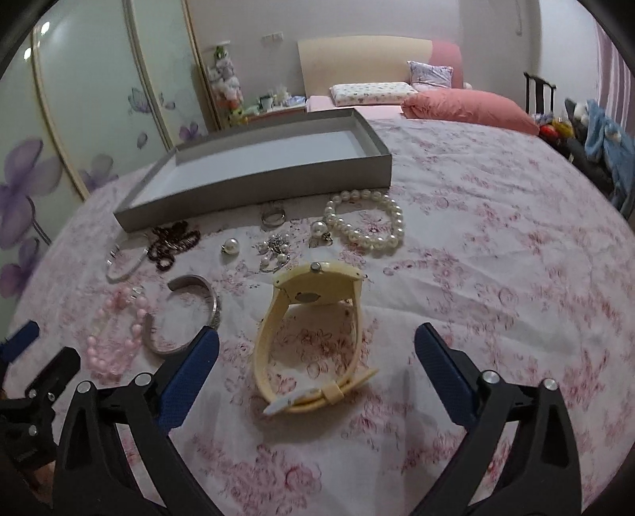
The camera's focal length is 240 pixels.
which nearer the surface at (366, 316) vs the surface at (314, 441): surface at (314, 441)
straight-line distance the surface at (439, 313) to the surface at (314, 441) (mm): 101
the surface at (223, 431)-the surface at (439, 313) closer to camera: surface at (223, 431)
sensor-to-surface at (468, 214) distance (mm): 187
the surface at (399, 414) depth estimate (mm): 98
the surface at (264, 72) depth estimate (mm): 1657
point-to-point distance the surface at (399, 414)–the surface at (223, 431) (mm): 92
